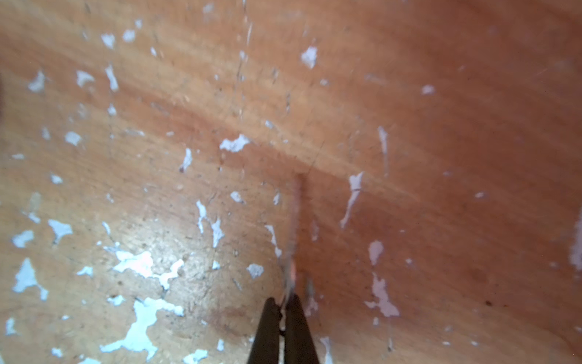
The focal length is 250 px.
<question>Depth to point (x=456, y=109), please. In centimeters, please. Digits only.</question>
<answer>10</answer>
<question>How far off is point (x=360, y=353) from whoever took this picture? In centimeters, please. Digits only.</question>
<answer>11</answer>
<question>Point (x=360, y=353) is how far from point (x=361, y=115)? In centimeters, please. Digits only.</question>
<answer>10</answer>
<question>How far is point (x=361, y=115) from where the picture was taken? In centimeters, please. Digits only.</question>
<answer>10</answer>
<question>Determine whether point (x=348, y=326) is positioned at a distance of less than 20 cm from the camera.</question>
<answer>yep</answer>
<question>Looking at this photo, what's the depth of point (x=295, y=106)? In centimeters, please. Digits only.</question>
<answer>10</answer>
